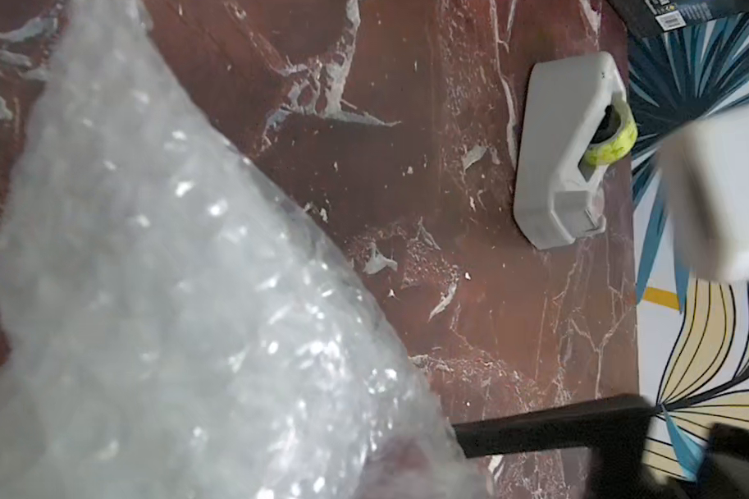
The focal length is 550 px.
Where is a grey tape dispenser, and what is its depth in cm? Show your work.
Location: (564, 152)
Edges: (520, 144), (622, 157)
Apparent size = sqrt((622 - 520)^2 + (157 - 144)^2) = 103 px
Actual size: about 6.5 cm
Depth = focal length * actual size / apparent size = 550 * 6.5 / 103 = 34.7 cm
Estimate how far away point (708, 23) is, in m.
0.585
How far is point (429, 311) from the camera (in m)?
0.284
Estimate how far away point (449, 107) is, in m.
0.305
